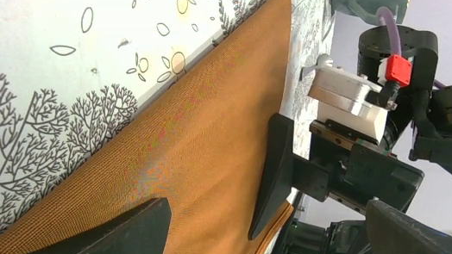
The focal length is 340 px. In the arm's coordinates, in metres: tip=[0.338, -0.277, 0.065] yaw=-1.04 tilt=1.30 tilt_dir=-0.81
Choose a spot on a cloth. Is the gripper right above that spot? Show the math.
Cloth: at (192, 151)
Where the gripper would land: (174, 186)
Gap right in the image ≈ 0.019 m
Gap up in the image ≈ 0.007 m
Image right, in the arm's axes = (cos(yaw), sin(yaw)) = (cos(-1.04), sin(-1.04)) = (0.506, -0.862)
Image up, in the arm's axes = (-sin(yaw), cos(yaw)) = (0.862, 0.506)
Move = gap right × image right + gap up × image up = 0.019 × (0.506, -0.862) + 0.007 × (0.862, 0.506) = (0.016, -0.013) m
New position = tip + move = (0.338, -0.277) + (0.016, -0.013) = (0.354, -0.290) m
Length of the move = √(0.016² + (-0.013)²) = 0.021 m
Lined up (within 0.02 m)? 0.021 ≥ 0.02, so no
